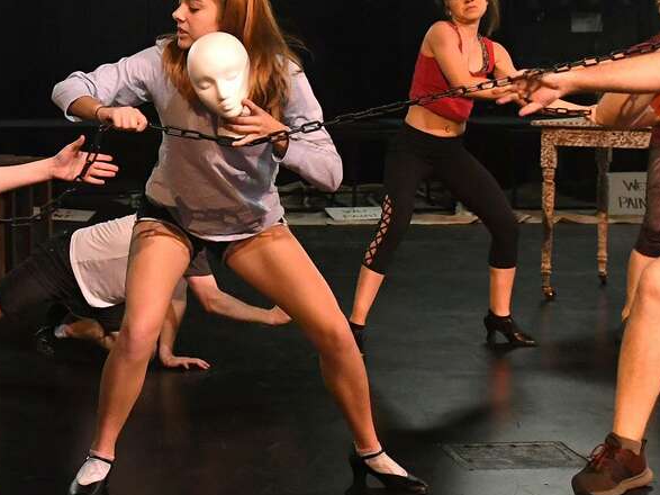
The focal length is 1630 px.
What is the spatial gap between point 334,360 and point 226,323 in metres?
2.86

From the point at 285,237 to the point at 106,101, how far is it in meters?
0.56

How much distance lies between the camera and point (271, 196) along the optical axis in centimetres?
406

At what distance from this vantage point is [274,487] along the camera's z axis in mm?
4280

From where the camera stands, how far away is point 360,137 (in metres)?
11.1

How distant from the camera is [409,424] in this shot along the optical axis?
5066 mm

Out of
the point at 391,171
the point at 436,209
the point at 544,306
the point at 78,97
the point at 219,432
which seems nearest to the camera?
the point at 78,97

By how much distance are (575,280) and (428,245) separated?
5.19 feet

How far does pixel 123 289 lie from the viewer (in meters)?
5.60

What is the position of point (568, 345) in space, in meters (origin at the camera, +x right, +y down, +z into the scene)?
(0.93, 0.38, 6.42)

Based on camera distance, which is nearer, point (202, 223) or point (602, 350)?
point (202, 223)

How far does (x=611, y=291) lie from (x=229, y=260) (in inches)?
161

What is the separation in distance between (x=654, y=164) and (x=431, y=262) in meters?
2.47

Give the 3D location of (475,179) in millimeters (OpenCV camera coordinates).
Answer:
(544, -256, 6172)

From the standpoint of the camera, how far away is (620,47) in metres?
12.8

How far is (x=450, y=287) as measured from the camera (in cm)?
799

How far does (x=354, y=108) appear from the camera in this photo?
1326cm

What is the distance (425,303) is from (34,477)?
3.37 m

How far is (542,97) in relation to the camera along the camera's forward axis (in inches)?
143

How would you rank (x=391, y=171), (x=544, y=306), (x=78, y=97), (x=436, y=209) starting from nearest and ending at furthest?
(x=78, y=97)
(x=391, y=171)
(x=544, y=306)
(x=436, y=209)

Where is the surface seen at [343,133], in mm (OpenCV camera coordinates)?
(94, -799, 11446)

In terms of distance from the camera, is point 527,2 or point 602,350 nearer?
point 602,350

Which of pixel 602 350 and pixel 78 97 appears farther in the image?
pixel 602 350
